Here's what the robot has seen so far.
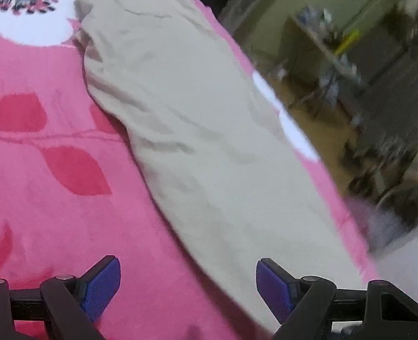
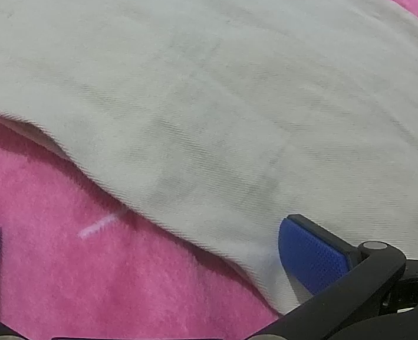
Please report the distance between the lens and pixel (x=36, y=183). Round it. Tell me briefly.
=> The distance between the lens and pixel (x=36, y=183) is 0.15 m.
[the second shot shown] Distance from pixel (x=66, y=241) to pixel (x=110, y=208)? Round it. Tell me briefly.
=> The distance of pixel (x=110, y=208) from pixel (x=66, y=241) is about 0.02 m.
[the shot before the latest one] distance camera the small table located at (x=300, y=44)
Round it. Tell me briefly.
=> The depth of the small table located at (x=300, y=44) is 2.13 m.
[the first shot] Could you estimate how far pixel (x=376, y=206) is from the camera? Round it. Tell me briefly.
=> Pixel (x=376, y=206) appears at a camera distance of 1.54 m.
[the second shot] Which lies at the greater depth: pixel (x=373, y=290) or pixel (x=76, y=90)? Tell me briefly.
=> When pixel (x=373, y=290) and pixel (x=76, y=90) are compared by camera distance, the farther is pixel (x=76, y=90).
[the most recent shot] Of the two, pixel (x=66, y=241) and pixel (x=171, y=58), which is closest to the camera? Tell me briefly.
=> Of the two, pixel (x=66, y=241) and pixel (x=171, y=58), the one nearest the camera is pixel (x=66, y=241).
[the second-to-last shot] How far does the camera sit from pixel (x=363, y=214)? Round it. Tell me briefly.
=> Pixel (x=363, y=214) is at a depth of 1.39 m.
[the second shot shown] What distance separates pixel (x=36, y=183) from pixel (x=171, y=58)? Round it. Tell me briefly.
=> Measured point to point, pixel (x=36, y=183) and pixel (x=171, y=58) are 0.08 m apart.
